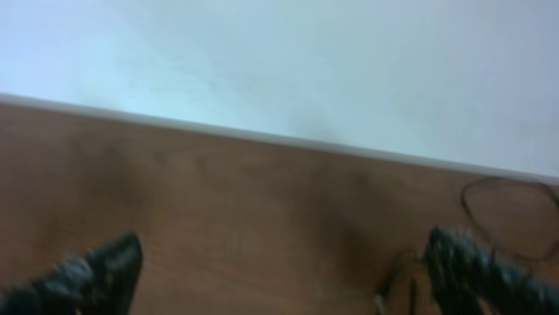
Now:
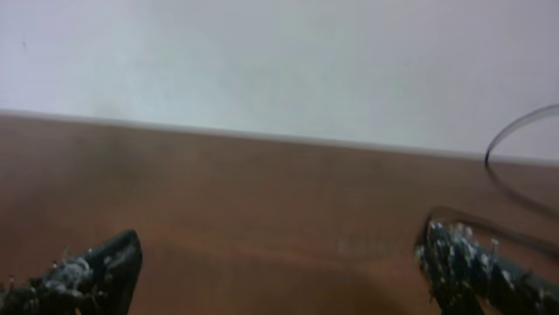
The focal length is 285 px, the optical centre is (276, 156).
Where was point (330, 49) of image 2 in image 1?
[327, 66]
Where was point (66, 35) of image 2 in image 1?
[30, 27]
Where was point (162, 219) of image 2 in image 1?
[169, 257]
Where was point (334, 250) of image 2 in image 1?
[311, 293]
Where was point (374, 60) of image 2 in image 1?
[372, 80]
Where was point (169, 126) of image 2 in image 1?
[161, 119]
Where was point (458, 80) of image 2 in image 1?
[455, 105]
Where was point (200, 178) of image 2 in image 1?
[197, 203]
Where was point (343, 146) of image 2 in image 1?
[333, 152]
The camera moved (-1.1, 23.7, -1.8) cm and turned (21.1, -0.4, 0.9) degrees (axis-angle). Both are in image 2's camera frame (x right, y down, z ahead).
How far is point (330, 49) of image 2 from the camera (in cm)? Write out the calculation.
Match in image 1: (327, 66)
Lens distortion: small
Corrected for the turn = (327, 66) rotated by (-21.1, 0.4, -0.9) degrees = (326, 173)
Shift in y = 173 - 49 = 124 px
Pixels from centre = 173 - 156 = 17 px
Depth = (focal length * move down - pixels from centre * move ahead) / shift = (285 * 23.7 - 17 * (-1.8)) / 124 = (6754.5 - (-30.6)) / 124 = 6785.1 / 124 = 54.7 cm
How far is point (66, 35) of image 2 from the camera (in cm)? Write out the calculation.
Match in image 1: (30, 27)
Lens distortion: small
Corrected for the turn = (30, 27) rotated by (-21.1, 0.4, -0.9) degrees = (53, 144)
Shift in y = 144 - 35 = 109 px
Pixels from centre = 144 - 156 = -12 px
Depth = (focal length * move down - pixels from centre * move ahead) / shift = (285 * 23.7 - (-12) * (-1.8)) / 109 = (6754.5 - 21.6) / 109 = 6732.9 / 109 = 61.8 cm
